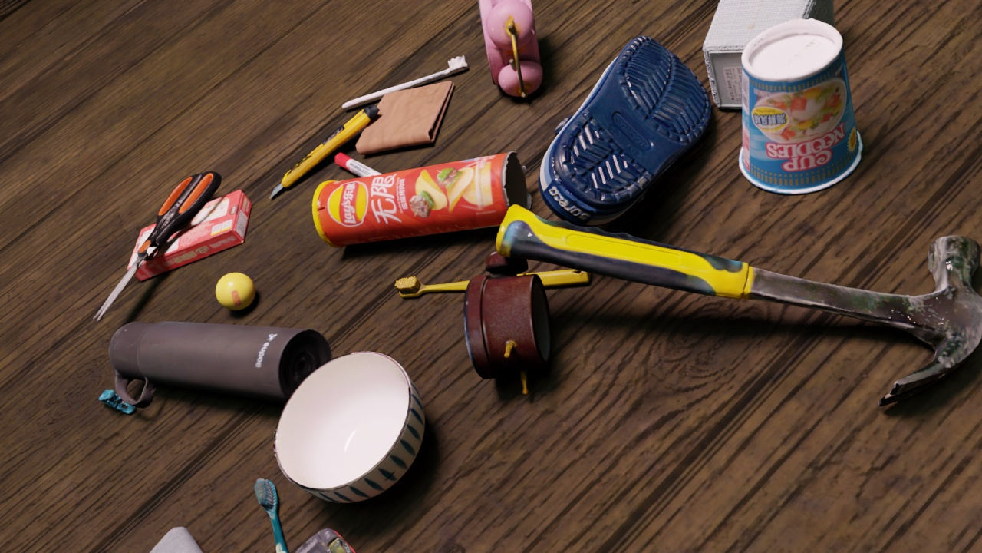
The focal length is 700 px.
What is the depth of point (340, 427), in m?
0.518
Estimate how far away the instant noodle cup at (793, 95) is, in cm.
56.6
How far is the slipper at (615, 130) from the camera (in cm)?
63.6
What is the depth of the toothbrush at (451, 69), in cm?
91.3
